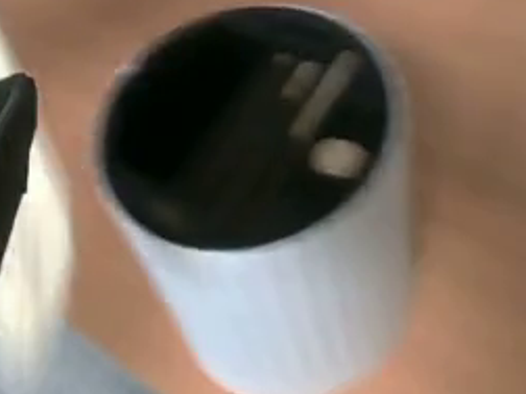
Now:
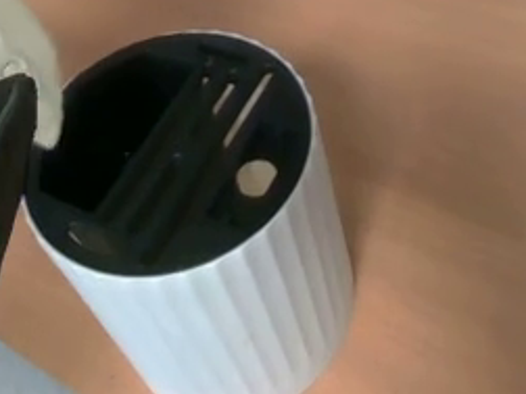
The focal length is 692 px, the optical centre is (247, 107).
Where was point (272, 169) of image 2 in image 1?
[359, 150]
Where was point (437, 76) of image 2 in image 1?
[501, 66]
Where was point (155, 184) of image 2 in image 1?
[229, 159]
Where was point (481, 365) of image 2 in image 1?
out of view
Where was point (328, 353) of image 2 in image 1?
[384, 341]
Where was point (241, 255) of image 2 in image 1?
[317, 236]
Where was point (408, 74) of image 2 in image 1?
[470, 63]
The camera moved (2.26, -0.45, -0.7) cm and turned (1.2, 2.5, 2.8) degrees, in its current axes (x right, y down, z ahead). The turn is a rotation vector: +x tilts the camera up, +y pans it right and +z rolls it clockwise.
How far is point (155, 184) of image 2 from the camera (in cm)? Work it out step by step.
Same point in image 1: (229, 159)
Lens distortion: small
With the camera's turn undone = (229, 159) rotated by (-1.2, -2.5, -2.8) degrees = (202, 175)
Parallax in x = 202 - 155 = 47 px
Pixels from centre = 202 - 247 = -45 px
Depth = (focal length × move right - pixels from centre × move ahead) / parallax = (692 × 2.26 - (-45) × (-0.7)) / 47 = (1563.92 - 31.5) / 47 = 1532.42 / 47 = 32.6 cm
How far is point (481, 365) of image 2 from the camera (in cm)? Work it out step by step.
Same point in image 1: out of view, so can't triangulate
Estimated depth ≈ 43.5 cm
